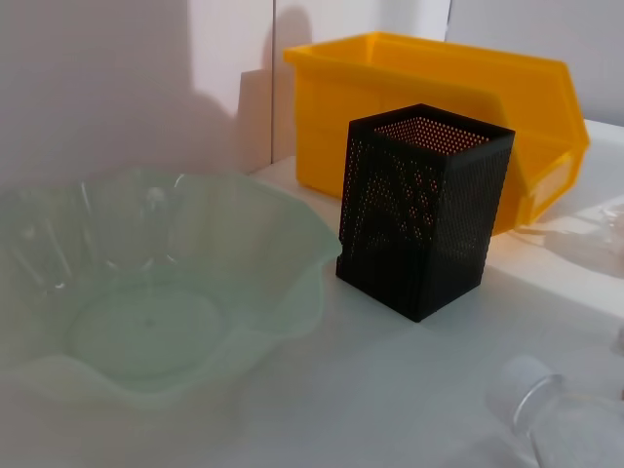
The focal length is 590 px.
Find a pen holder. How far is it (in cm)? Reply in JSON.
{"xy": [425, 205], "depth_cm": 33.2}
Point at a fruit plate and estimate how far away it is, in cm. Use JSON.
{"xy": [145, 292], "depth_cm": 38.1}
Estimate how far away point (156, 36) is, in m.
0.425
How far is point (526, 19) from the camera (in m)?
0.811
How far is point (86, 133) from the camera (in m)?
0.401
